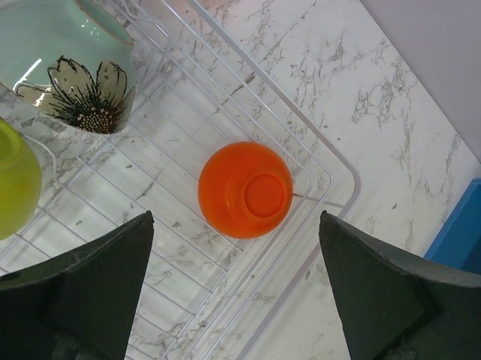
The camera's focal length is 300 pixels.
Would a gripper entering from the right border of the photo reach the yellow-green bowl at x=20, y=172 sooner than one entering from the left border?
1. yes 2. no
Answer: 2. no
To push the floral bowl at x=65, y=64 off the farther of the photo's left and right edges, which side of it do I poke, left or right?
1. right 2. left
Answer: 2. left
If a hand at the photo's centre reaches for the floral bowl at x=65, y=64, does it go right or left?
1. left 2. right
Answer: 1. left
